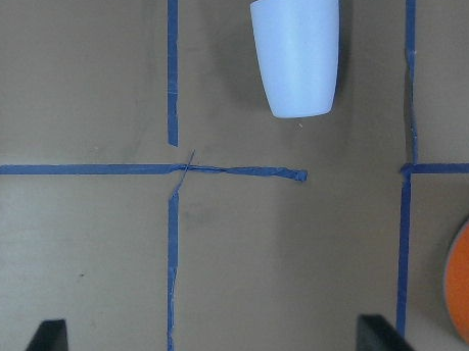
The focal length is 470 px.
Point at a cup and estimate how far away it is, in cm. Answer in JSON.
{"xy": [295, 23], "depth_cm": 40.8}
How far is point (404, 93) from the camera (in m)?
0.477
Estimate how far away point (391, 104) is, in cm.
47.8
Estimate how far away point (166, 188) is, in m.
0.479
